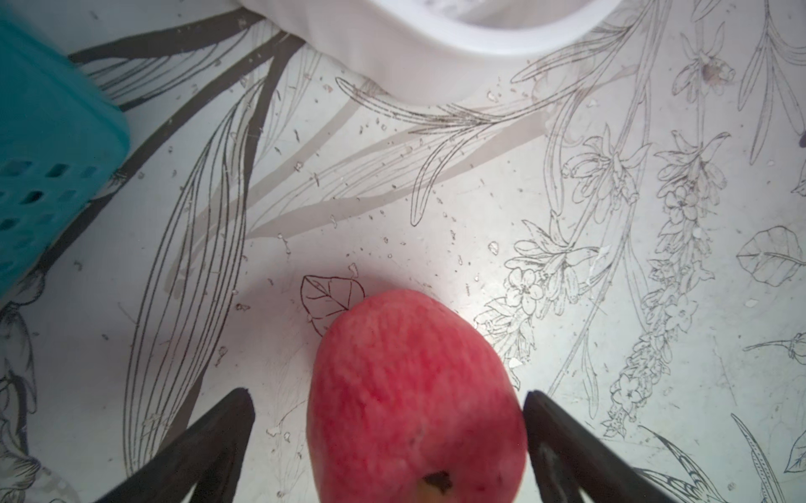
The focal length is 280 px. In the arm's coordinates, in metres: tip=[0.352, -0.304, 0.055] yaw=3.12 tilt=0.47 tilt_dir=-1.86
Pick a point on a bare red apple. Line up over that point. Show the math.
Bare red apple: pixel (414, 392)
Spot straight below the gripper: (390, 406)
Gap right in the picture: about 0.004 m
Gap up in the picture: about 0.015 m
Picture right, in the arm's axes = (cos(yaw), sin(yaw)) = (cos(3.12), sin(3.12)) = (-1.000, 0.022)
Picture up, in the arm's axes = (-sin(yaw), cos(yaw)) = (-0.022, -1.000)
Move = gap right * picture right + gap up * picture up = 0.004 * (-1.000, 0.022) + 0.015 * (-0.022, -1.000) = (-0.004, -0.015) m
New position = tip + move = (0.352, -0.304) + (-0.004, -0.015) = (0.348, -0.319) m
Length of the move = sqrt((-0.004)^2 + (-0.015)^2) = 0.016 m
Lined up to begin with (within 0.02 m)? 0.016 < 0.02, so yes
